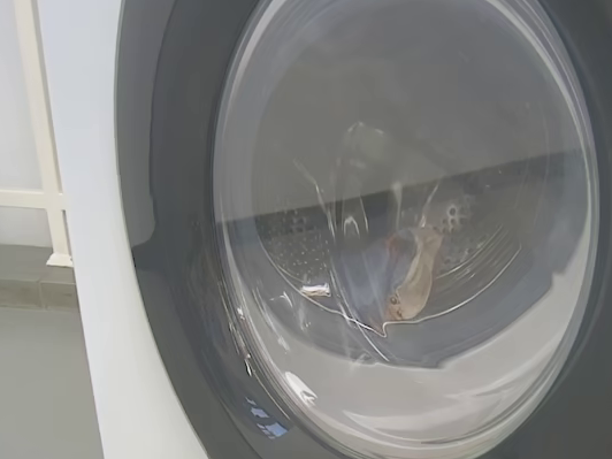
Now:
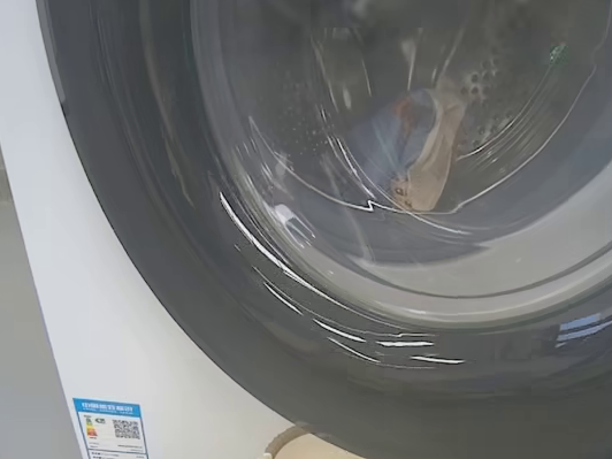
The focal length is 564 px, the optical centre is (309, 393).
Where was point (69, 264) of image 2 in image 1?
[121, 364]
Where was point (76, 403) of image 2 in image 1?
out of view
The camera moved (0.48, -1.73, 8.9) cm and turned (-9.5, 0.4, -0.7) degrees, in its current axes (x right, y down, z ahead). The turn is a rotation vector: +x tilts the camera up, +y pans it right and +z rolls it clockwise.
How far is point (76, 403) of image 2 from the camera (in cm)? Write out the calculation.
Match in image 1: out of view, so can't triangulate
Depth ~ 54.6 cm
